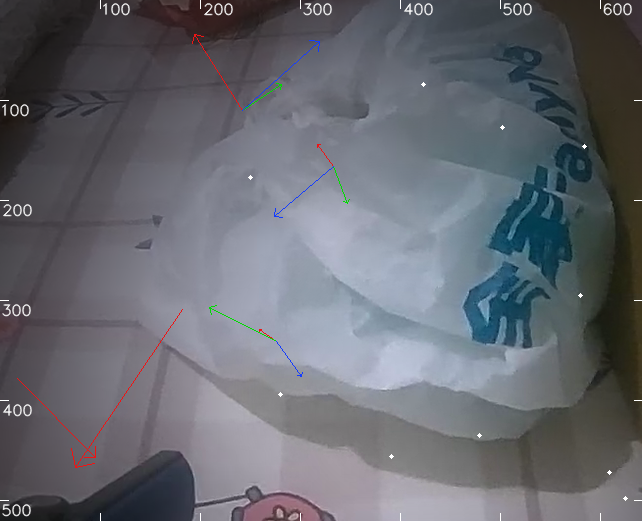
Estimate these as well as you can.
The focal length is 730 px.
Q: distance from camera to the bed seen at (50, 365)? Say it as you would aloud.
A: Thirteen inches
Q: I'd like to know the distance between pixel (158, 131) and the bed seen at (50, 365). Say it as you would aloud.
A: Seven inches
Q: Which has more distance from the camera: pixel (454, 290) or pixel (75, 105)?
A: Pixel (75, 105)
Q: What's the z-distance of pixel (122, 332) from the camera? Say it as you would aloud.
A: Thirteen inches
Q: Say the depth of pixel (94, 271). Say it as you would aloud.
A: Fourteen inches
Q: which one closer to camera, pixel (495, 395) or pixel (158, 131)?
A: Pixel (495, 395)
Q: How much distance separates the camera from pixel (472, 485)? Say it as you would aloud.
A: Ten inches
